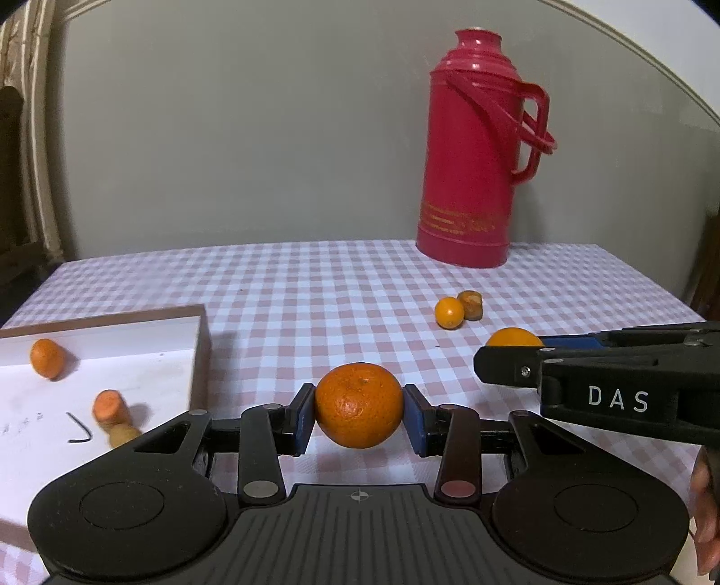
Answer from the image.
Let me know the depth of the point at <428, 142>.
44.6 cm.

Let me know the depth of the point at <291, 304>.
36.5 cm.

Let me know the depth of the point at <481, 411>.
23.4 cm.

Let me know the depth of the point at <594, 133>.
51.6 cm.

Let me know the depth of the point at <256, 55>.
40.7 cm.

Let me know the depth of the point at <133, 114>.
41.4 cm.

